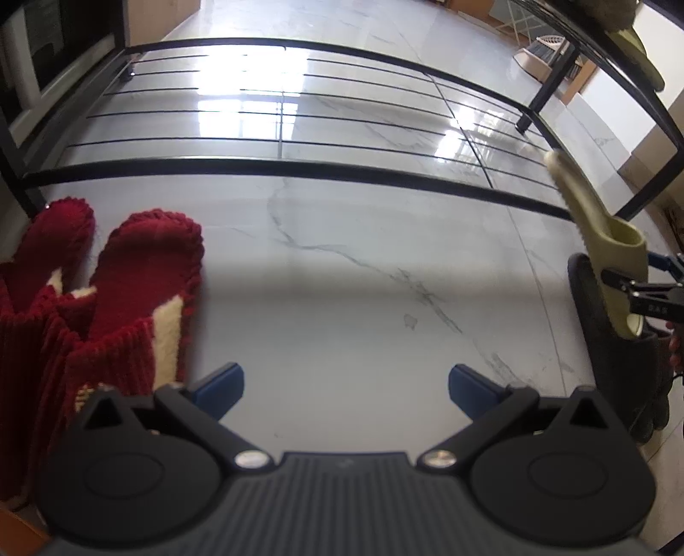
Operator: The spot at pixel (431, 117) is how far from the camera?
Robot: 0.442 m.
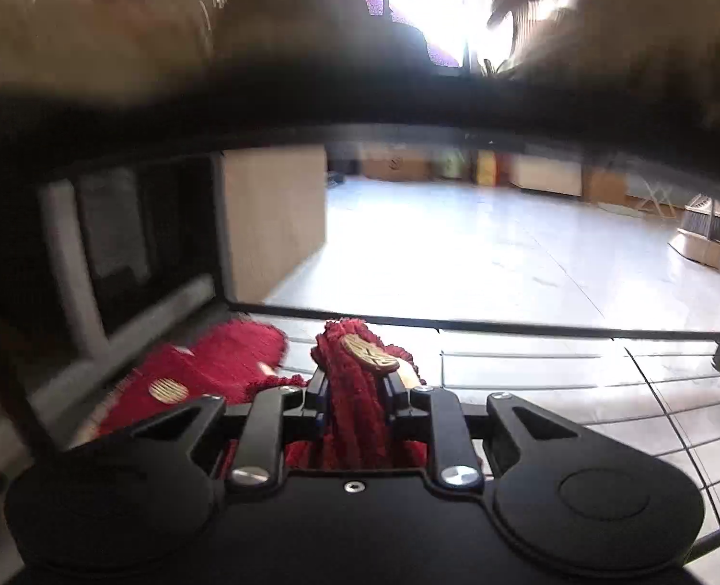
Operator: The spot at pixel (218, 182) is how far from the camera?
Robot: 0.399 m.
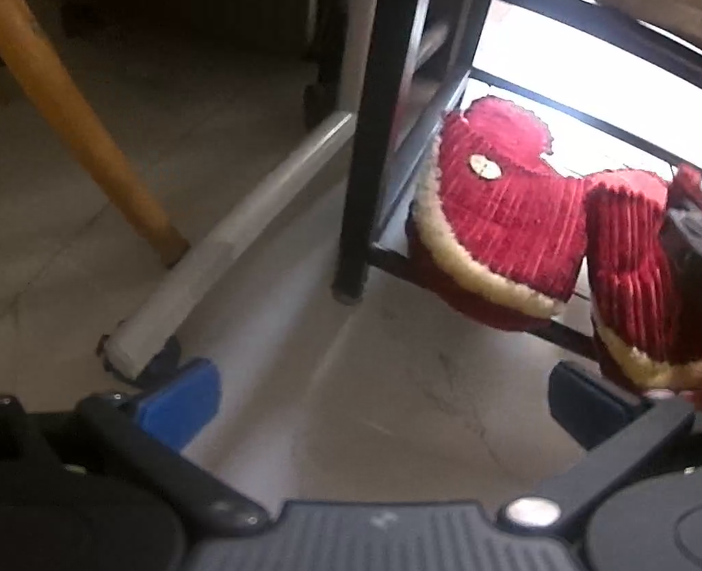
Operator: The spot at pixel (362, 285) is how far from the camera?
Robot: 0.366 m.
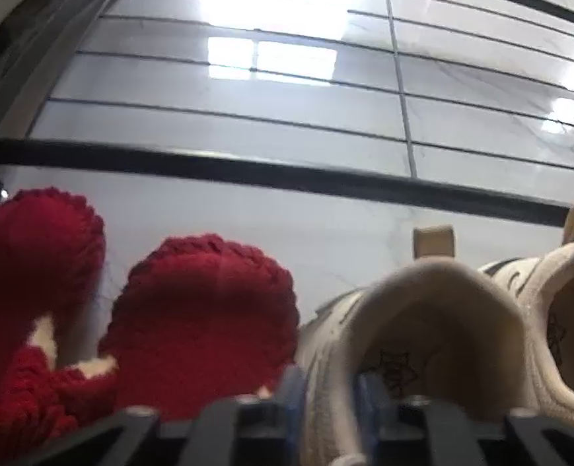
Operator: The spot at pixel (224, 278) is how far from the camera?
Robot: 0.251 m.
